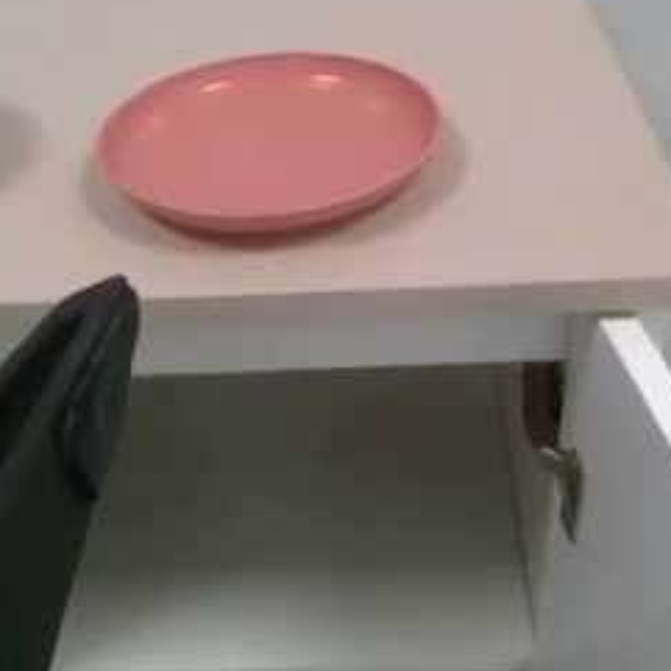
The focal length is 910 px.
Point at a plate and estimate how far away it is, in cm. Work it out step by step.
Location: (268, 143)
Edges: (98, 155), (440, 130)
Span in the image = √((440 − 98)² + (155 − 130)²) = 343 px
Physical span ≈ 16.7 cm
Depth = focal length × physical span ÷ span in the image = 910 × 16.7 ÷ 343 = 44.3 cm
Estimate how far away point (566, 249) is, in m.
0.396
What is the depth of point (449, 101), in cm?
50.4
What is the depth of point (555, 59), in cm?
54.2
